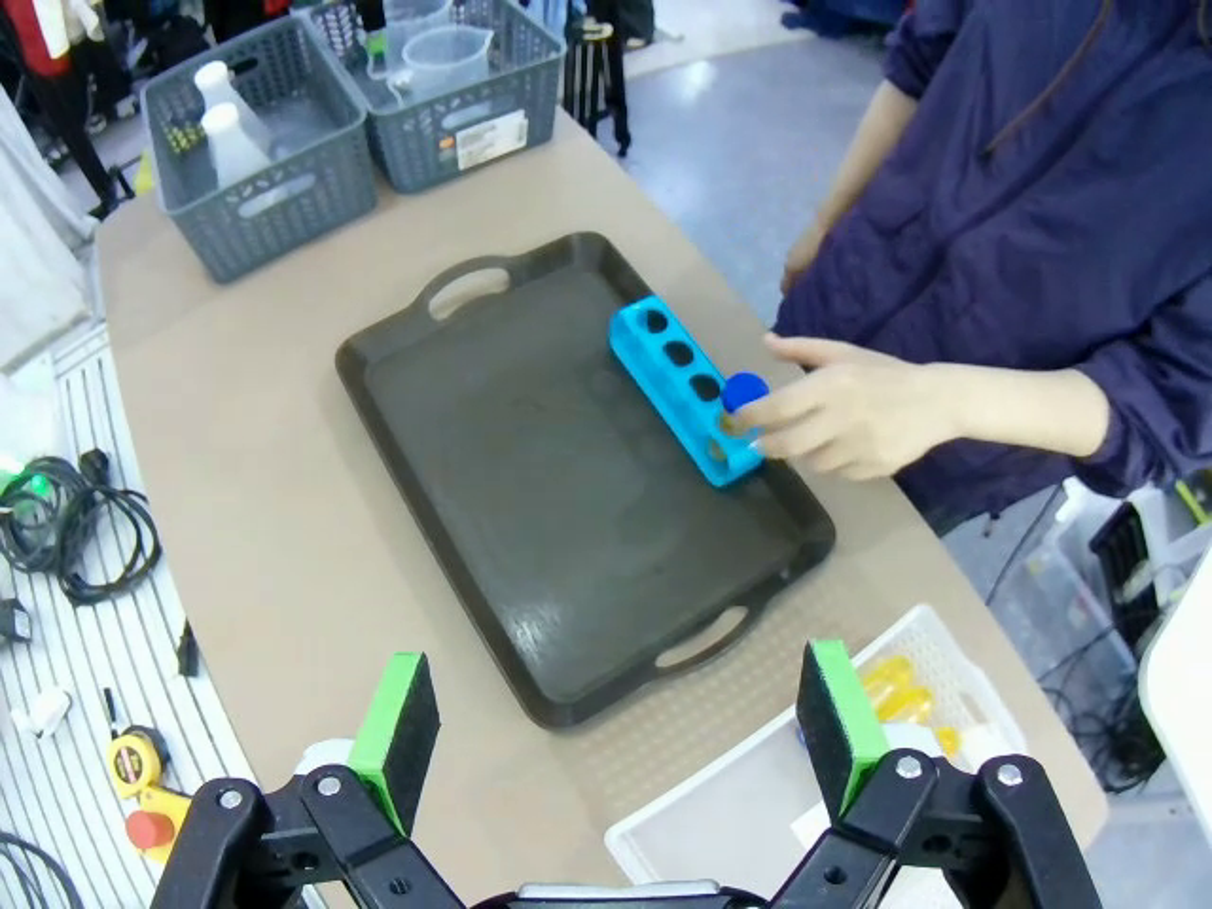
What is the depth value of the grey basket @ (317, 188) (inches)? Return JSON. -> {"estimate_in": 23.9}
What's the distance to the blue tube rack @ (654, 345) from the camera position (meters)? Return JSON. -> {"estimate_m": 0.562}
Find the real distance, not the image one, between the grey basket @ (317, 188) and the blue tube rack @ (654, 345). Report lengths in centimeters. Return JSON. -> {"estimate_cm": 37.7}
